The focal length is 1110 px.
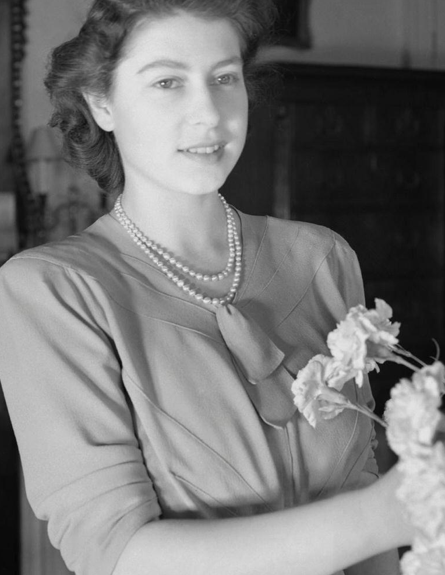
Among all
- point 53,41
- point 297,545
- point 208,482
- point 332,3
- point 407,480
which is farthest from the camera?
point 332,3

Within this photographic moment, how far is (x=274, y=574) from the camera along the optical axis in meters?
1.05

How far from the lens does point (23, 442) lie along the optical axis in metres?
1.22

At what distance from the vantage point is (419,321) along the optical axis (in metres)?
5.03

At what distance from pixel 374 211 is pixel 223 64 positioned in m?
3.65

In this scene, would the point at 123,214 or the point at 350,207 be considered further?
the point at 350,207

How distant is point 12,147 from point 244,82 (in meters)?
2.99

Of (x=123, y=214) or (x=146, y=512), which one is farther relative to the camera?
(x=123, y=214)

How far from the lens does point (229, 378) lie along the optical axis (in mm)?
1295

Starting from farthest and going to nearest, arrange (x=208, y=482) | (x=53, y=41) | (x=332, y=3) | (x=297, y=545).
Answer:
(x=332, y=3) → (x=53, y=41) → (x=208, y=482) → (x=297, y=545)

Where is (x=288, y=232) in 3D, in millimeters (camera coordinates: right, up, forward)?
(91, 75, 1538)

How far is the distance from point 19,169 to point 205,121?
310cm

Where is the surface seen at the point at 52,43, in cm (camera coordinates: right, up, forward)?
(-67, 95, 436)

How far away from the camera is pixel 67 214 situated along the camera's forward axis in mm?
4211

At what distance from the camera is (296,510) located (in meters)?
1.05

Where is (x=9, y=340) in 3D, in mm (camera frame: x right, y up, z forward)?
(-240, -60, 1246)

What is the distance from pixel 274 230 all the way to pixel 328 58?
3.79m

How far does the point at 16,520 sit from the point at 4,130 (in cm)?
150

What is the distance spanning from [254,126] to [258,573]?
88 centimetres

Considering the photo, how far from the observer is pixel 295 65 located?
15.0 ft

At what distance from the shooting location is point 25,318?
1.24 metres

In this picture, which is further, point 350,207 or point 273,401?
point 350,207

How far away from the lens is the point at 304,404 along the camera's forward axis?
1.03 metres
